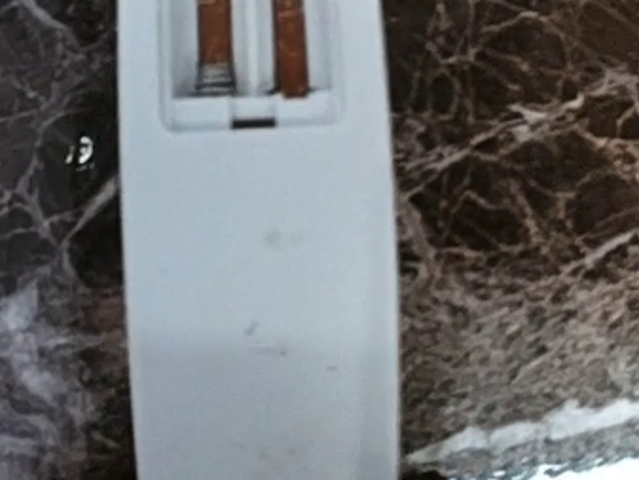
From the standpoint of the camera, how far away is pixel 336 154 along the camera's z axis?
0.082 metres

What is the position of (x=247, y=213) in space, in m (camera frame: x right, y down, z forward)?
(-0.009, -0.003, 0.081)

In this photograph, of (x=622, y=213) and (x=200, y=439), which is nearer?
(x=200, y=439)

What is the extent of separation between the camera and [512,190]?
0.105 metres

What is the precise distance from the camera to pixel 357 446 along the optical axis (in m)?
0.083

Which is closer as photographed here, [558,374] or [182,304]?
[182,304]

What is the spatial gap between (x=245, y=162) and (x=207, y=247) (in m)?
0.012

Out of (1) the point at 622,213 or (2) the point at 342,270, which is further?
(1) the point at 622,213

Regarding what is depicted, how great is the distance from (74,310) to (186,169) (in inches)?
1.47

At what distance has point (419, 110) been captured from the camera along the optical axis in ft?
0.339

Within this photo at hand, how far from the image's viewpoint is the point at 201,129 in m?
0.081

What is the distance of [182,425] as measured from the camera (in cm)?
8.1

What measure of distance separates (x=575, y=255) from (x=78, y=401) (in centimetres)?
8.7

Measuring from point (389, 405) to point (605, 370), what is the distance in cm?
4.8

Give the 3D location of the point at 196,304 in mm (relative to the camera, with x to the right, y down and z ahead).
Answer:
(-15, 8, 80)

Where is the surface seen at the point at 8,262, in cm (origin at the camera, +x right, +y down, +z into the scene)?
(-5.1, 0.5, 10.0)

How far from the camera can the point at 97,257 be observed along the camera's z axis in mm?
101

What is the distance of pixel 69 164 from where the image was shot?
100mm

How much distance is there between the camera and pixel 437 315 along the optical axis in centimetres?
10.5

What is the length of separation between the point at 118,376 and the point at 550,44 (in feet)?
0.301
